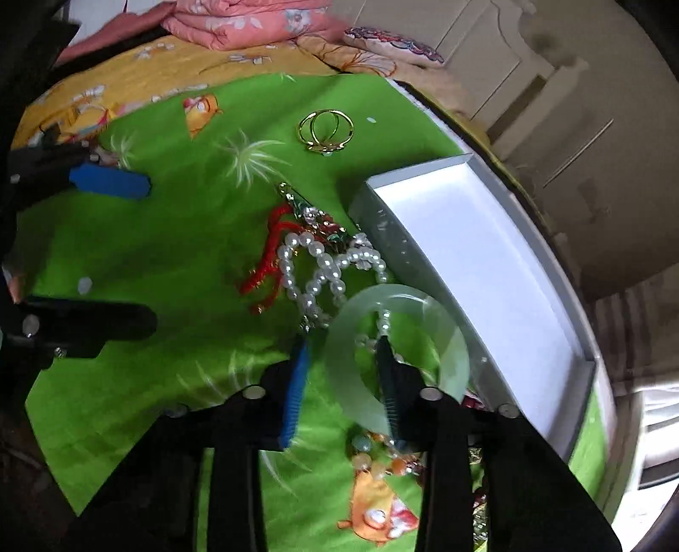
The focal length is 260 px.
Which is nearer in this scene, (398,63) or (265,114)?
(265,114)

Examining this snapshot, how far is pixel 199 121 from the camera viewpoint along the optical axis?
16.5cm

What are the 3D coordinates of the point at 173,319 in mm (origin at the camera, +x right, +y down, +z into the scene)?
(-84, 19, 110)

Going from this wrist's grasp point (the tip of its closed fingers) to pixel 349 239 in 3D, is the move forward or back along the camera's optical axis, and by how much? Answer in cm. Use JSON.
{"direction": "forward", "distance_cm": 2.2}

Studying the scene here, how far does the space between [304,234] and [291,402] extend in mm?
86

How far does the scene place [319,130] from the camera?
0.661ft

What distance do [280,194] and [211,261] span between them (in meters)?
0.06

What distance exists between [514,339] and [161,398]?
9.70 inches

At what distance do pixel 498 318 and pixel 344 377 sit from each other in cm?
14.5

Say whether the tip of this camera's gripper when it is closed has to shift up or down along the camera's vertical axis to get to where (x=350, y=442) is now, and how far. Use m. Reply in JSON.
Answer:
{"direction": "down", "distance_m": 0.045}

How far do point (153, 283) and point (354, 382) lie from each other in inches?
4.47

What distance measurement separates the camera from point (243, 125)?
6.95 inches

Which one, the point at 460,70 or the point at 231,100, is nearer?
the point at 231,100

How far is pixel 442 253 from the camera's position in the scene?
0.608ft

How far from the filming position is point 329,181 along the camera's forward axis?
0.18 meters

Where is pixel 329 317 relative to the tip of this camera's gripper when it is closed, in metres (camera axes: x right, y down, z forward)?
(-0.008, -0.017, 0.005)

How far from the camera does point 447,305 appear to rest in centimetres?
13.7

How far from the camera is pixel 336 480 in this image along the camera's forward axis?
0.341ft

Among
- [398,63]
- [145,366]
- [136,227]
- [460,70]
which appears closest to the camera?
[145,366]

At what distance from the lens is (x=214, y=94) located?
0.18m

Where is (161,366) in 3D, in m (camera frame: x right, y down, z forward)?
(-0.087, 0.041, 0.099)

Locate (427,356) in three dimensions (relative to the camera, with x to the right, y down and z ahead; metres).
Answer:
(0.052, 0.046, 0.149)

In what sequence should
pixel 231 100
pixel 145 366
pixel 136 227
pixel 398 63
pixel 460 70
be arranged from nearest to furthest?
1. pixel 145 366
2. pixel 136 227
3. pixel 231 100
4. pixel 398 63
5. pixel 460 70

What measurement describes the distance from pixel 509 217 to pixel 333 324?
0.736 feet

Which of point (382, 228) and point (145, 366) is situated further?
point (382, 228)

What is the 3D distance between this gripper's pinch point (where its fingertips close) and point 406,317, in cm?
4.8

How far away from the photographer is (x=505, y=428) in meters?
0.06
